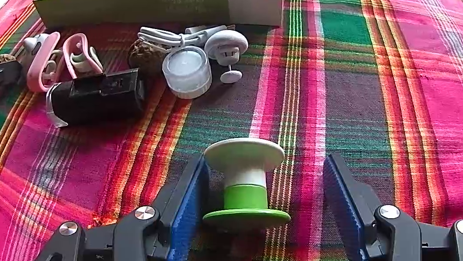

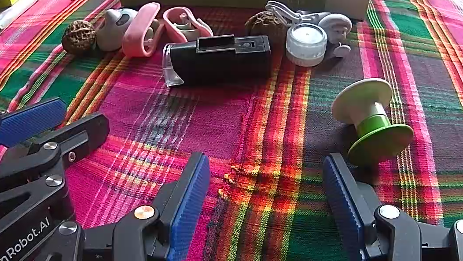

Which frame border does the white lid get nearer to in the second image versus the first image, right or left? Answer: Right
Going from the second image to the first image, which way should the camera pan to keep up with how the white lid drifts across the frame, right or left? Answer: Left
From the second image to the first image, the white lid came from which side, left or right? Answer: Right
